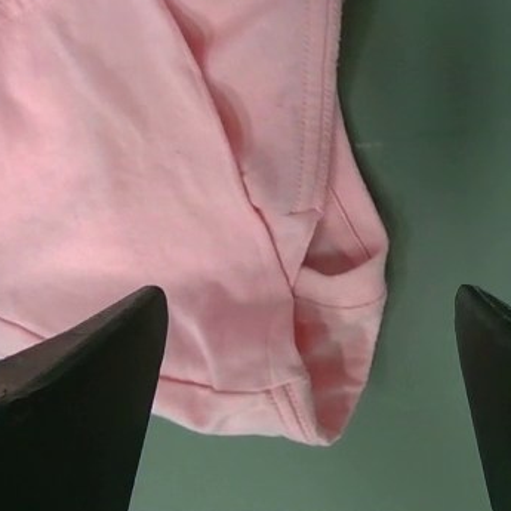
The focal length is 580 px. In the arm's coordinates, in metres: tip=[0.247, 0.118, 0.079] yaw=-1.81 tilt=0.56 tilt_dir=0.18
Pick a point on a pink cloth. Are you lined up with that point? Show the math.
Pink cloth: at (95, 116)
Spot straight below the gripper: (355, 214)
Error right in the picture ≈ -0.094 m
Error up in the picture ≈ 0.032 m
Picture right, in the arm's axes = (cos(yaw), sin(yaw)) = (cos(-1.81), sin(-1.81)) = (-0.237, -0.972)
Picture up, in the arm's axes = (-sin(yaw), cos(yaw)) = (0.972, -0.237)
Move = error right · picture right + error up · picture up = -0.094 · (-0.237, -0.972) + 0.032 · (0.972, -0.237) = (0.053, 0.084) m
Target = tip + move = (0.247, 0.118) + (0.053, 0.084) = (0.300, 0.202) m
Length of the move = √(0.053² + 0.084²) = 0.099 m
Lined up (within 0.02 m)? 0.099 ≥ 0.02, so no
